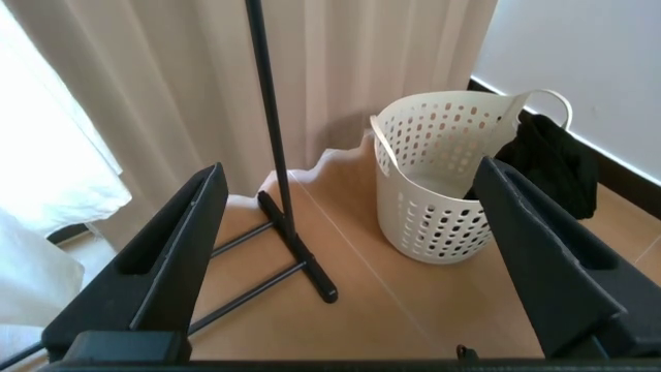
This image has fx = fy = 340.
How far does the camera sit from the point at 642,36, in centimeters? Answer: 87.1
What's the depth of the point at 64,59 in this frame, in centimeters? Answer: 59.1
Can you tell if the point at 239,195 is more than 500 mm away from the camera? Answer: yes
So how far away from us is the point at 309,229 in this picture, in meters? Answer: 1.004
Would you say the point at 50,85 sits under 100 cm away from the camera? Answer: yes
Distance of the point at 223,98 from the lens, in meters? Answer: 0.813
